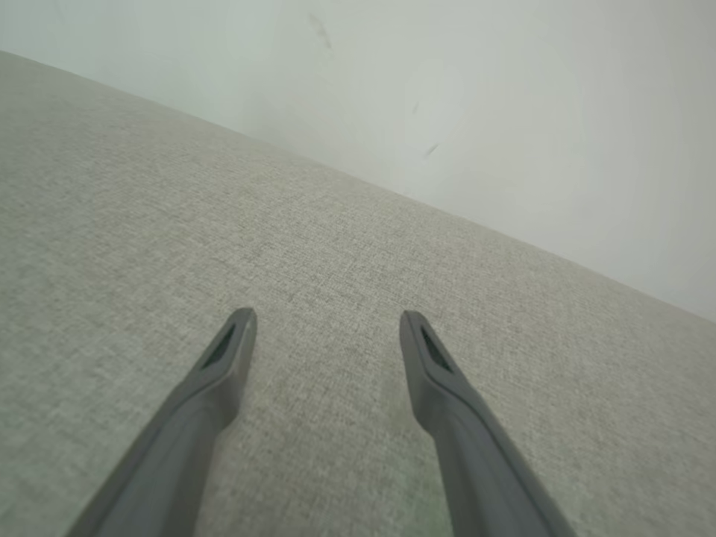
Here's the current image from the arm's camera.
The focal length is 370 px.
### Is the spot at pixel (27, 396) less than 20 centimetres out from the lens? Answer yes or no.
yes

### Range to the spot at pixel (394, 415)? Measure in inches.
About 4.4 inches from the camera.

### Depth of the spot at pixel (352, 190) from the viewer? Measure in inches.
Roughly 9.3 inches from the viewpoint.

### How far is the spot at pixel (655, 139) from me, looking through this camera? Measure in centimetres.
About 36.4 centimetres.

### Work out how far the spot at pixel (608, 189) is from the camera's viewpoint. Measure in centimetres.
Close to 40.0 centimetres.

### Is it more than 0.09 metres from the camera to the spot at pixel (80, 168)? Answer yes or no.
yes

